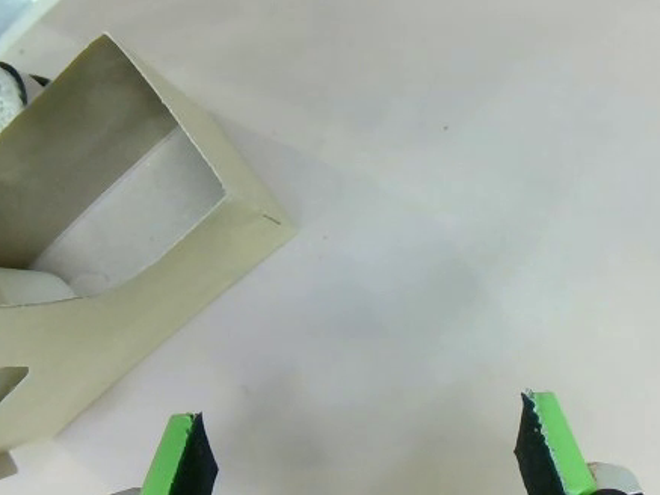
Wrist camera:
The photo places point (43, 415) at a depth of 22.1 cm.
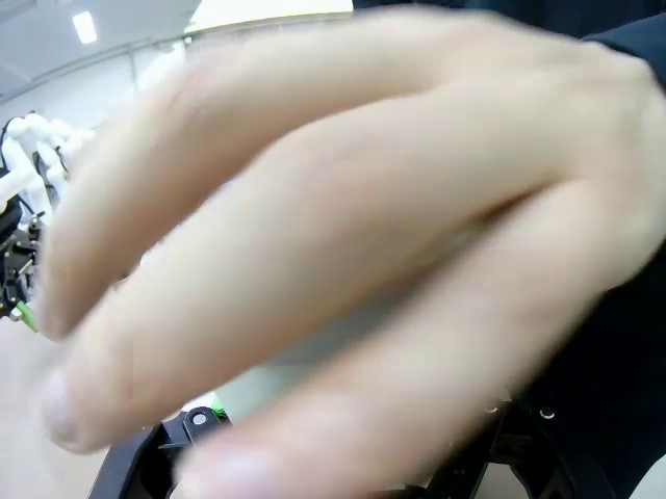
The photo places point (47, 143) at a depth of 168.7 cm.
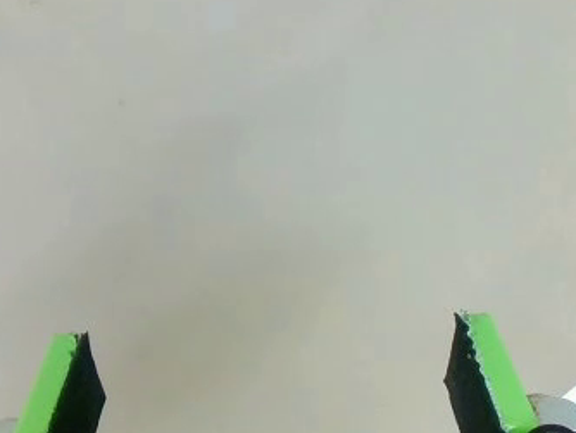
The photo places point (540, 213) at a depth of 39.4 cm.
